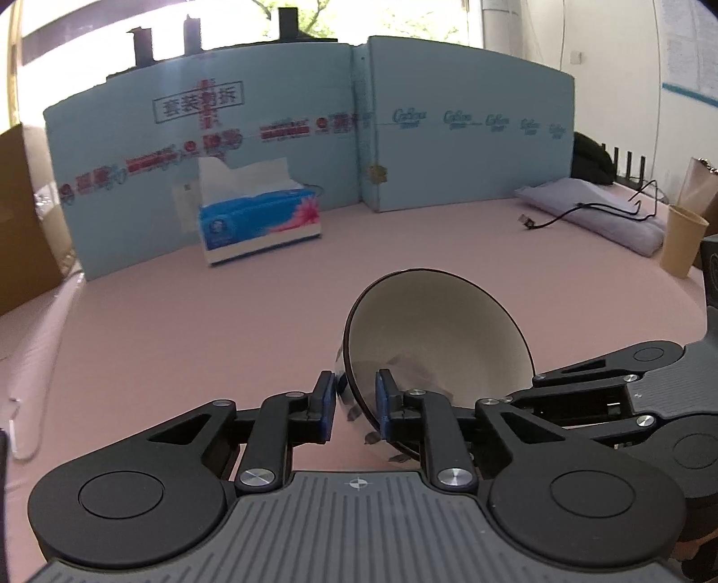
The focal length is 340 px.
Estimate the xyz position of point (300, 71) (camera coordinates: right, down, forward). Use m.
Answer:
(-0.086, -0.341, 0.409)

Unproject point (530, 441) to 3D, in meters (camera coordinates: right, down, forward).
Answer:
(0.047, 0.038, 0.077)

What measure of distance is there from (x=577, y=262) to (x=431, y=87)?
0.332 m

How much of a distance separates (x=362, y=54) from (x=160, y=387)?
0.490 meters

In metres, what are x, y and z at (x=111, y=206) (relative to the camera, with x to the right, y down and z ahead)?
(-0.353, -0.135, 0.369)

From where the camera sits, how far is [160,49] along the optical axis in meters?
0.358

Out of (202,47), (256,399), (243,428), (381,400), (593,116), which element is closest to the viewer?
(243,428)

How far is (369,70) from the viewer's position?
15.54 inches

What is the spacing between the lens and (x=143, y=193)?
0.388m

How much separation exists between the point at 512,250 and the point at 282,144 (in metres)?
0.360

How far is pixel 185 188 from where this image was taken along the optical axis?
1.371 ft

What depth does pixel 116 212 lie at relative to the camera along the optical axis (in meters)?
0.377

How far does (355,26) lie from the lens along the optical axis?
225.4 centimetres

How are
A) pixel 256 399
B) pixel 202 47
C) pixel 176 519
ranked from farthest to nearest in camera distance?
pixel 202 47, pixel 256 399, pixel 176 519

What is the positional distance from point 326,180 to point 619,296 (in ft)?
1.489

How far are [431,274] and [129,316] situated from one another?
1.064 ft

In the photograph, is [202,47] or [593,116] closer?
[202,47]

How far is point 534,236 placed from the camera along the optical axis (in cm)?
43.3

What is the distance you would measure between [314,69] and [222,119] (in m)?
0.157

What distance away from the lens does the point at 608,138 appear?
57.23 inches

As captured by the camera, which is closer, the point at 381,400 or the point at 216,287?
the point at 381,400

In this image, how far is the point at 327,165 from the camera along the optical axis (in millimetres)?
504

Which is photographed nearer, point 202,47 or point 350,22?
point 202,47
